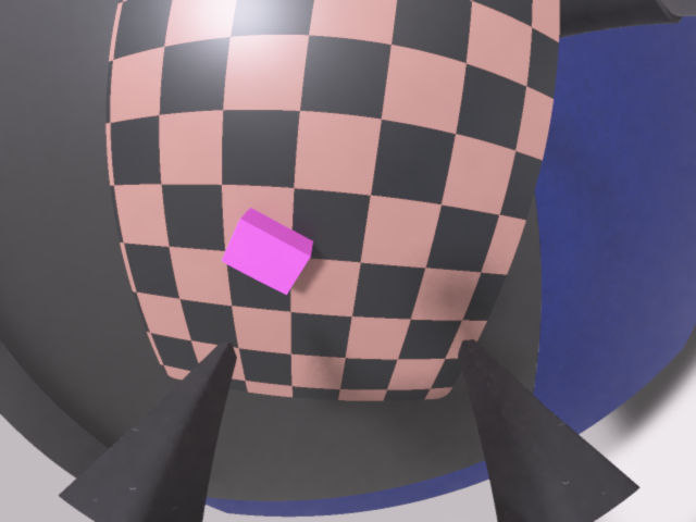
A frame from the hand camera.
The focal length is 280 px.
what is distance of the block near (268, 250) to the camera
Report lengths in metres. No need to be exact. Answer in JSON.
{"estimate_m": 0.14}
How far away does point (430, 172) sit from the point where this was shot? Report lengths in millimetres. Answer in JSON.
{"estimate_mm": 138}
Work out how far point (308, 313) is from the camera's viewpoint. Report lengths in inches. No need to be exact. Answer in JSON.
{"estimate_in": 7}
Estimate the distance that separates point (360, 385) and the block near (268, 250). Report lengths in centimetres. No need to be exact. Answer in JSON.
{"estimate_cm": 14}
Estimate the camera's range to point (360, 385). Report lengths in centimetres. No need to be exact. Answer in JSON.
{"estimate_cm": 22}
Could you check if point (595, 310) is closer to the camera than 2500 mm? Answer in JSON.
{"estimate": true}
